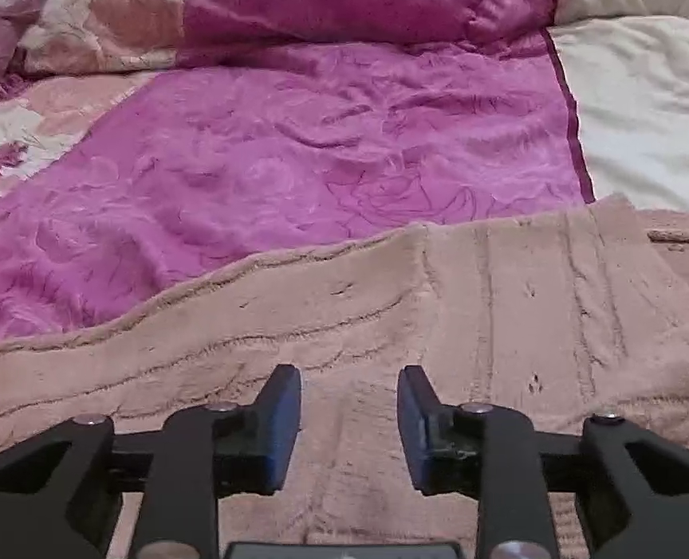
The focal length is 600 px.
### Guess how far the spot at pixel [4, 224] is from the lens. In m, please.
It's about 0.359 m away.

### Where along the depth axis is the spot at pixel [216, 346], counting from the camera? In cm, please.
Maybe 24.5 cm.

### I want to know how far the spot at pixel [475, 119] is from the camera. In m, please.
About 0.453 m.

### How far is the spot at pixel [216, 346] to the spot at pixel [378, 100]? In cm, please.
Around 32.0 cm, point to point.

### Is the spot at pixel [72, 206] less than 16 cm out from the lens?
nope

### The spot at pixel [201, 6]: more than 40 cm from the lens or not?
yep

